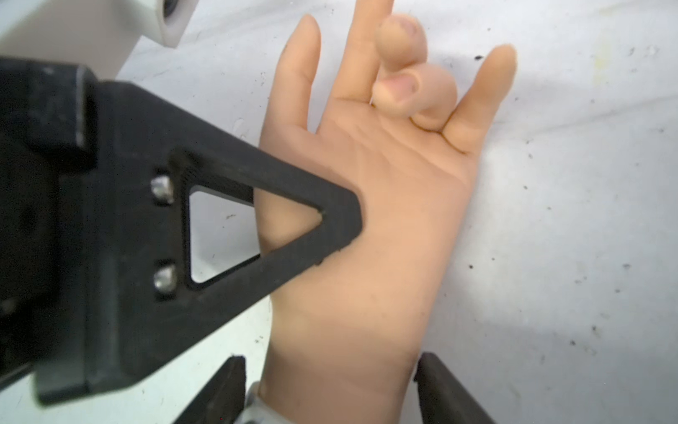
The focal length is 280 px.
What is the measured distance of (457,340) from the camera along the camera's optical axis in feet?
0.37

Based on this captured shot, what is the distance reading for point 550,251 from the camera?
0.11 meters

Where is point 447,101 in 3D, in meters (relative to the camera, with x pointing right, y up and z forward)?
(0.039, 0.037, 0.102)

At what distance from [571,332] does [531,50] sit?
118mm

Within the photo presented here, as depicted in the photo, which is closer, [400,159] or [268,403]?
[268,403]

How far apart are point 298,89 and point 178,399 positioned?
155mm

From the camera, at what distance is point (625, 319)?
0.10 m

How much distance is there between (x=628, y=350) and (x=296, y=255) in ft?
0.38

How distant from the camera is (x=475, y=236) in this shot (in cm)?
12.1

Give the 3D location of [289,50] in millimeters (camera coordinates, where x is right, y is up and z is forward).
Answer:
(-21, 63, 117)

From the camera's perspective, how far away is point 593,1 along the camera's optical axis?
13.6cm

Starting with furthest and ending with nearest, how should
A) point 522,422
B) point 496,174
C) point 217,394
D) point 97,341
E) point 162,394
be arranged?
1. point 162,394
2. point 496,174
3. point 522,422
4. point 217,394
5. point 97,341

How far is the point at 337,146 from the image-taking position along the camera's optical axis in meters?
0.11

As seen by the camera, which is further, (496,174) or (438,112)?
(496,174)

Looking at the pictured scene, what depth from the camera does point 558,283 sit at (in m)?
0.11

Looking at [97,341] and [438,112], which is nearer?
[97,341]

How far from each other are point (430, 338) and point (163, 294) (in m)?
0.10

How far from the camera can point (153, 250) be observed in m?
0.06

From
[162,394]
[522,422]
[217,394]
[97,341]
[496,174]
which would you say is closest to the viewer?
[97,341]

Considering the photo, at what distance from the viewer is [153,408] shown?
145 mm

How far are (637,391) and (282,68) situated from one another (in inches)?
6.48

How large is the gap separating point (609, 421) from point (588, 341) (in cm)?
2.2

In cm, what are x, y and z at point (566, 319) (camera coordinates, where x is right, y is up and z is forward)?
(8.2, -3.6, 10.5)
